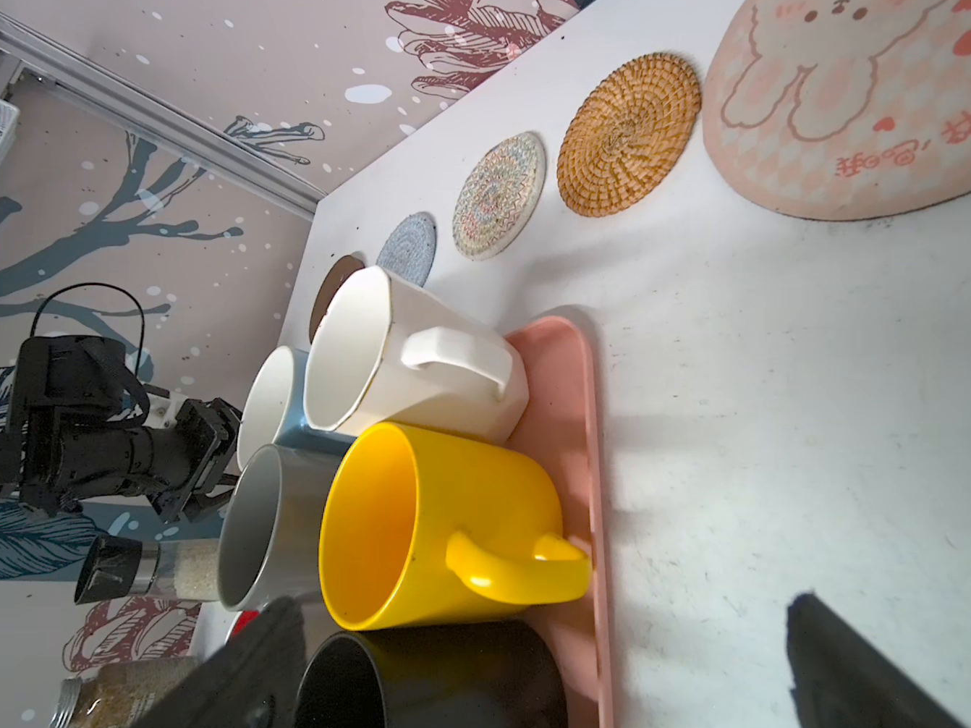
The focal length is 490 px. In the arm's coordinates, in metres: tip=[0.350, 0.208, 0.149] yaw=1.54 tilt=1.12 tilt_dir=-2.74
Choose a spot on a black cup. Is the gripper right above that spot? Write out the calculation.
Black cup: pixel (438, 702)
Going straight down, the gripper lands at: (777, 617)
Offset right in the image ≈ -0.107 m
Offset up in the image ≈ -0.025 m
Image right, in the arm's axes = (cos(yaw), sin(yaw)) = (cos(1.54), sin(1.54)) = (0.031, 1.000)
Image up, in the arm's axes = (-sin(yaw), cos(yaw)) = (-1.000, 0.031)
Move = offset right × image right + offset up × image up = -0.107 × (0.031, 1.000) + (-0.025) × (-1.000, 0.031) = (0.022, -0.108) m
New position = tip + move = (0.350, 0.208) + (0.022, -0.108) = (0.372, 0.100) m
Length of the move = √(0.022² + (-0.108)²) = 0.110 m
Lined up (within 0.02 m)? 0.110 ≥ 0.02, so no
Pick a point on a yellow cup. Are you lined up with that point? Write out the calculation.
Yellow cup: pixel (443, 545)
Going straight down, the gripper lands at: (777, 617)
Offset right in the image ≈ -0.094 m
Offset up in the image ≈ 0.025 m
Image right, in the arm's axes = (cos(yaw), sin(yaw)) = (cos(1.54), sin(1.54)) = (0.031, 1.000)
Image up, in the arm's axes = (-sin(yaw), cos(yaw)) = (-1.000, 0.031)
Move = offset right × image right + offset up × image up = -0.094 × (0.031, 1.000) + 0.025 × (-1.000, 0.031) = (-0.028, -0.093) m
New position = tip + move = (0.350, 0.208) + (-0.028, -0.093) = (0.322, 0.115) m
Length of the move = √((-0.028)² + (-0.093)²) = 0.097 m
Lined up (within 0.02 m)? 0.097 ≥ 0.02, so no
